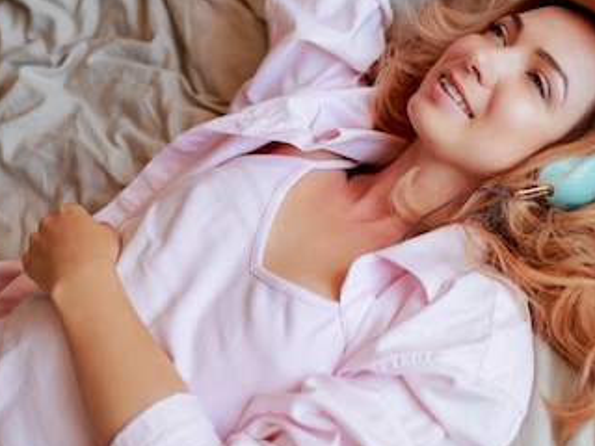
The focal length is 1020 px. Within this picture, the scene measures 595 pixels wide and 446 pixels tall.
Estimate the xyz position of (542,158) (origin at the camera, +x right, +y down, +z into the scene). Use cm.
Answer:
(25, -7, 104)

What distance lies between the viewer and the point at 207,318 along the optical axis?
102 centimetres

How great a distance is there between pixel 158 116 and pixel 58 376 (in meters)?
0.47

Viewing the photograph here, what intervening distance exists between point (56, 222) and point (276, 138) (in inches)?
9.9

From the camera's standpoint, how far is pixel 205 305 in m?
1.03

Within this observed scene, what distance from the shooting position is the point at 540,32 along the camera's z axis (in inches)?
42.4

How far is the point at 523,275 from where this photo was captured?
99cm

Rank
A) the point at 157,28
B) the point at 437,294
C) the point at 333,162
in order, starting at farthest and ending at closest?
the point at 157,28 > the point at 333,162 > the point at 437,294

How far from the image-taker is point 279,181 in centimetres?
112

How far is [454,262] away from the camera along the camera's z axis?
3.28ft

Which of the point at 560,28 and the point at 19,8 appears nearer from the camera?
the point at 560,28

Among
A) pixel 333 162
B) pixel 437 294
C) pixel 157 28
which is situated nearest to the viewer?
pixel 437 294

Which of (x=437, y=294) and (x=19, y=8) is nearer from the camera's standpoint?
(x=437, y=294)

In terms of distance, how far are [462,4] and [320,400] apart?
1.96 ft

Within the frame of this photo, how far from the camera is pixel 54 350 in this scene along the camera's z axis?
1023 millimetres

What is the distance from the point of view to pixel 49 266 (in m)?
1.05

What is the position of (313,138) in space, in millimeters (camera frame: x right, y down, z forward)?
(18, -97, 1168)

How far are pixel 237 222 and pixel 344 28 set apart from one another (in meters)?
0.32

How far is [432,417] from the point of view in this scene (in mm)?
890

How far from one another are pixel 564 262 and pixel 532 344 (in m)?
0.09

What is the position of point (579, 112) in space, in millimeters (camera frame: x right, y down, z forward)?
(297, -117, 1058)

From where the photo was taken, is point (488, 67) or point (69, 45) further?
point (69, 45)

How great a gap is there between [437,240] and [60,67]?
669mm
